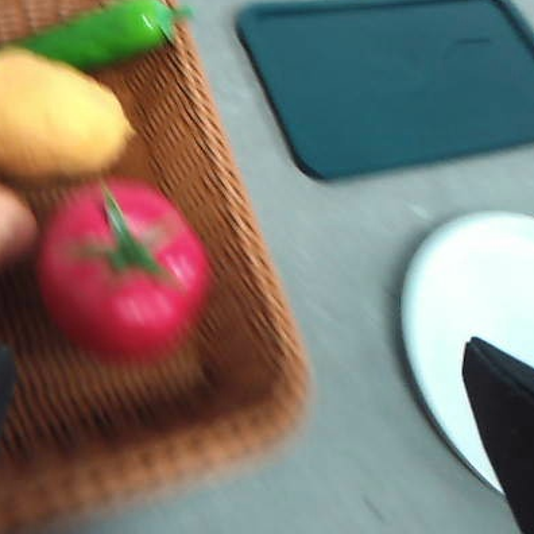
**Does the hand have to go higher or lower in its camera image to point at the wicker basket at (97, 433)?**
down

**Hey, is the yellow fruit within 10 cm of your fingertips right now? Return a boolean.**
false

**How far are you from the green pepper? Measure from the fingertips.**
27 cm

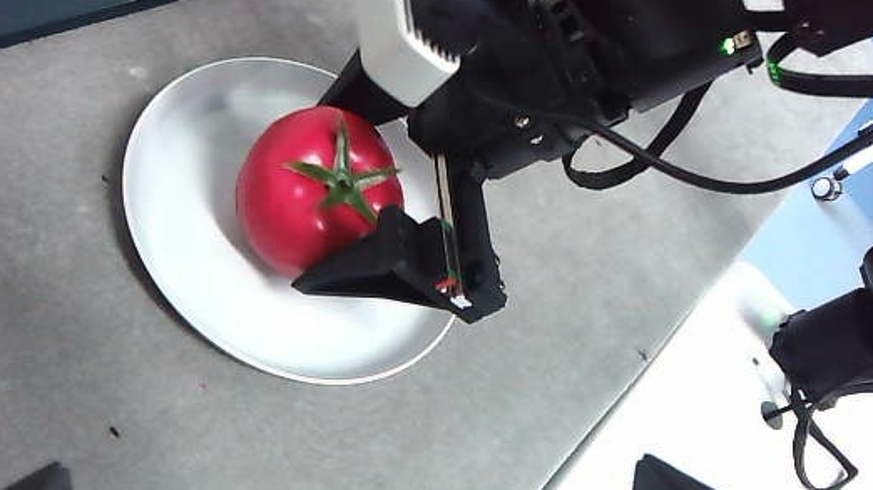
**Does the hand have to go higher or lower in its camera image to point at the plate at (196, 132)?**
up

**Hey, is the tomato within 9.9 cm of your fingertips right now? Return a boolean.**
false

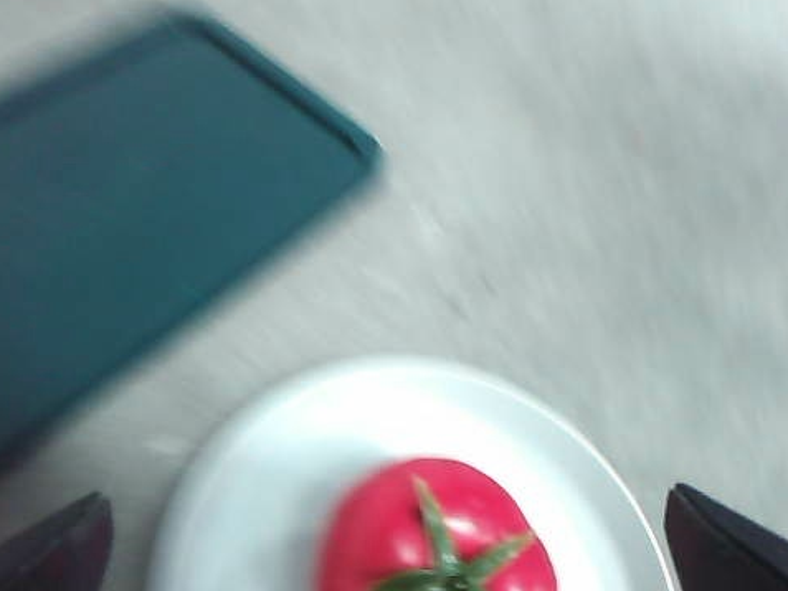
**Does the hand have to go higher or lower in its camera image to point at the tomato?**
down

